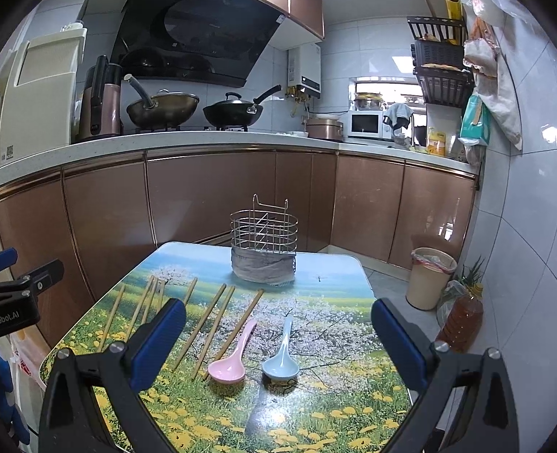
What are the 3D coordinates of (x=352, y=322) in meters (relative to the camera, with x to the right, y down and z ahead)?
(0.135, 0.173, 0.361)

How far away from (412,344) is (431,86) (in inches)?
60.91

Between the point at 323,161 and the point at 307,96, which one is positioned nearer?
the point at 323,161

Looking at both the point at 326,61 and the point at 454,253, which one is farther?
the point at 326,61

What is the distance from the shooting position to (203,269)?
518 millimetres

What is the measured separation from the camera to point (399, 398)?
0.200 m

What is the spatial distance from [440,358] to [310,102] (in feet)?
7.228

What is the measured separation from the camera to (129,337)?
0.932ft

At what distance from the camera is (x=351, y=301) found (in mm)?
418

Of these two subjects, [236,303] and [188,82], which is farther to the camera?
[188,82]

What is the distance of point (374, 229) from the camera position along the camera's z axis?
1318 millimetres

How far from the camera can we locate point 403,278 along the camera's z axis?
124.0cm

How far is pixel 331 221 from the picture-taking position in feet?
4.931

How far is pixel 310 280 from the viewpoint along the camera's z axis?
0.496 meters

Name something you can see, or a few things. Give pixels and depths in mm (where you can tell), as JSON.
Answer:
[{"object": "beige waste bin", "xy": [429, 278], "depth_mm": 905}, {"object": "light blue spoon", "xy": [284, 354], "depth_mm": 288}, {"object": "pink spoon", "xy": [233, 355], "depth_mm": 280}, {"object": "oil bottle", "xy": [463, 321]}]

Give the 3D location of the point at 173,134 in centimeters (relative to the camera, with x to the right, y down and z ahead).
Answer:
(-31.3, -27.6, 57.2)

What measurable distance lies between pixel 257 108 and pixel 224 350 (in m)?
1.035

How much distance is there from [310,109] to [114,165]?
1.866 metres
